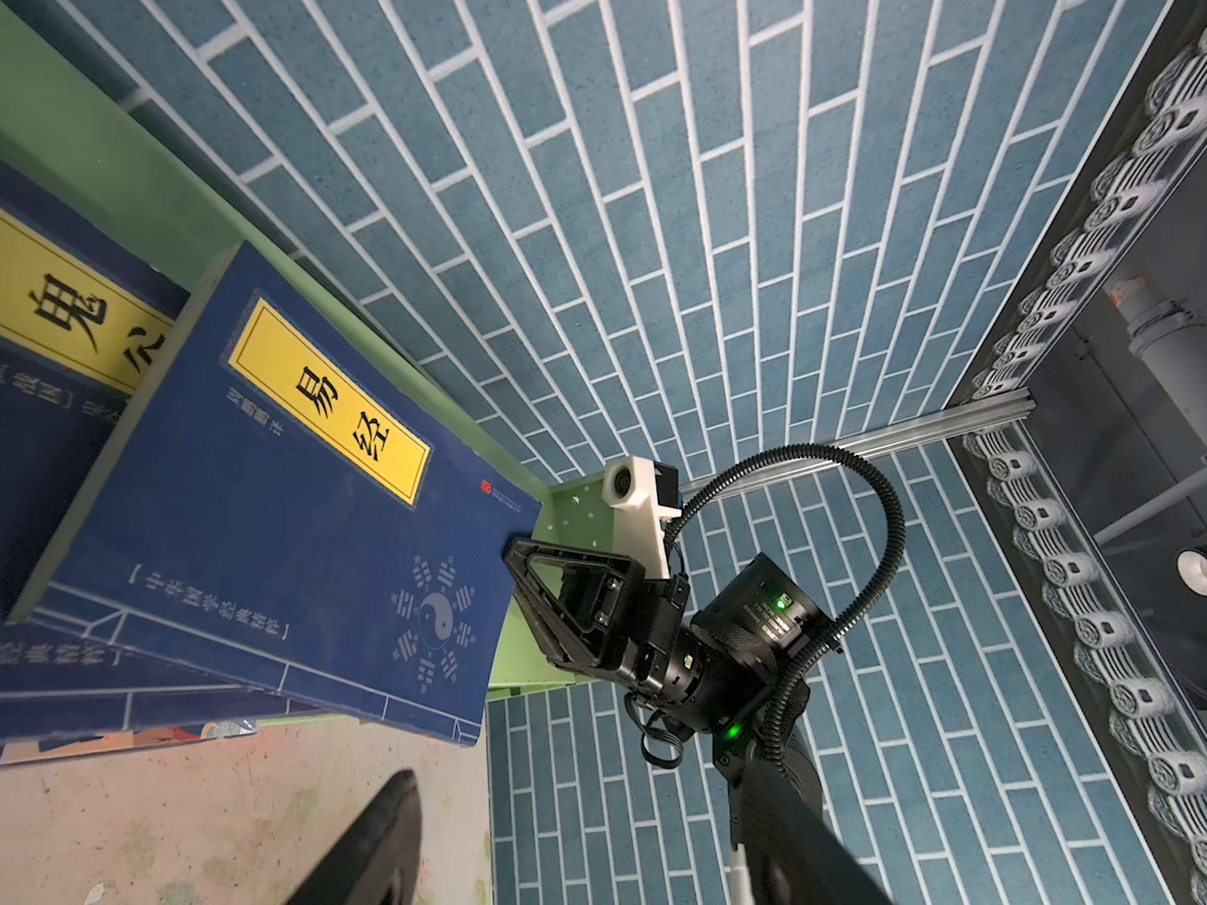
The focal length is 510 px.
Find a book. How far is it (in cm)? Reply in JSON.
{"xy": [285, 529], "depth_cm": 17.1}
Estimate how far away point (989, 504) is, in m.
0.762
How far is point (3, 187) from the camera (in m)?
0.124
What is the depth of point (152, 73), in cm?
31.8
